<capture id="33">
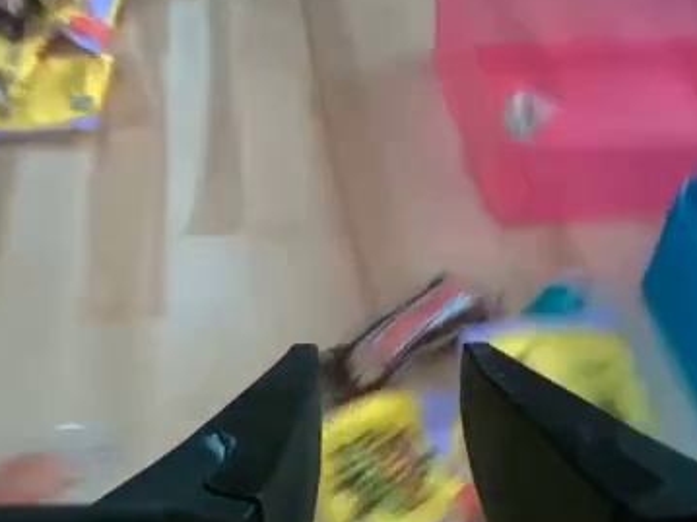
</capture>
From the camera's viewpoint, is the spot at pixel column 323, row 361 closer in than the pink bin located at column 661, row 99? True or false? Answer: True
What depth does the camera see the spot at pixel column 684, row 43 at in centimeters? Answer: 46.7
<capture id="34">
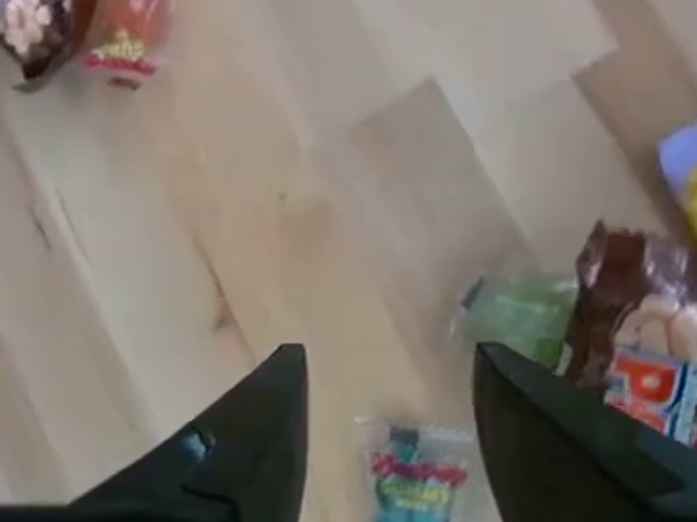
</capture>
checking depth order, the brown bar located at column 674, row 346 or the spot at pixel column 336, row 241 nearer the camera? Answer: brown bar located at column 674, row 346
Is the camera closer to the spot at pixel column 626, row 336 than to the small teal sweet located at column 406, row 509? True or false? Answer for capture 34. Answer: True
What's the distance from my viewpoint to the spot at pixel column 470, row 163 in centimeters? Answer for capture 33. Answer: 38.0
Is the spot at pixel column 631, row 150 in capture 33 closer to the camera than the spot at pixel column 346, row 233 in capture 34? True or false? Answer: False
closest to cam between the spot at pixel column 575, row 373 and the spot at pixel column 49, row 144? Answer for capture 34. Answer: spot at pixel column 575, row 373
